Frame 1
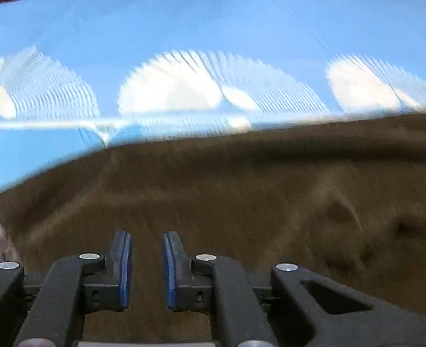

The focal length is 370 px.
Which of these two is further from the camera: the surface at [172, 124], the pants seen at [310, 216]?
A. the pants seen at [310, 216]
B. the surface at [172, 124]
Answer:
B. the surface at [172, 124]
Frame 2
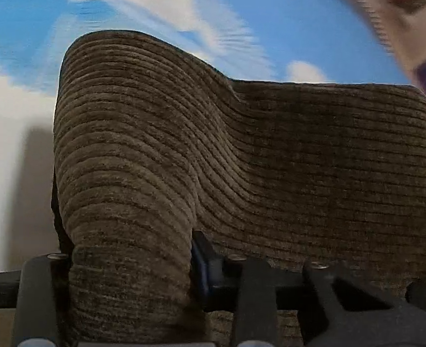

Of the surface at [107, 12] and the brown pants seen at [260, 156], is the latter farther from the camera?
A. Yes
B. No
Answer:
B. No
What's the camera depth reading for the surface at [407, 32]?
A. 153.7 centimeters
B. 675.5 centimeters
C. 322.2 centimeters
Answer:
A. 153.7 centimeters
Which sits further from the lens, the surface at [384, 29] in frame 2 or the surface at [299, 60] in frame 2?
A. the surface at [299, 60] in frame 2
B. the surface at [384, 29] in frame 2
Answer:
B. the surface at [384, 29] in frame 2
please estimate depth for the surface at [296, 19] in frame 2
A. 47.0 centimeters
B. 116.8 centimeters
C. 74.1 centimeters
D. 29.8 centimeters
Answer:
C. 74.1 centimeters
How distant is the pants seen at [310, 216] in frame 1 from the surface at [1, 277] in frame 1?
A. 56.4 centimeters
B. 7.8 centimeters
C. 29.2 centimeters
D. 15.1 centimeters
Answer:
C. 29.2 centimeters
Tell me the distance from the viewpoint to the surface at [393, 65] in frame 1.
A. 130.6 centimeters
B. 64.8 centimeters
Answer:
B. 64.8 centimeters
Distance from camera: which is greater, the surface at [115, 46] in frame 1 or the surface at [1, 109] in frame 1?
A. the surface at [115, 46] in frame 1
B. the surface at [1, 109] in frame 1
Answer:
A. the surface at [115, 46] in frame 1
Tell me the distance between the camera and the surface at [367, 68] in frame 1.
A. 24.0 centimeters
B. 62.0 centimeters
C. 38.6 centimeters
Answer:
B. 62.0 centimeters
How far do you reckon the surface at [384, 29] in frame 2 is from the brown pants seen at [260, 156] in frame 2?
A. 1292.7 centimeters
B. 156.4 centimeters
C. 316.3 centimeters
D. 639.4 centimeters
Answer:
B. 156.4 centimeters
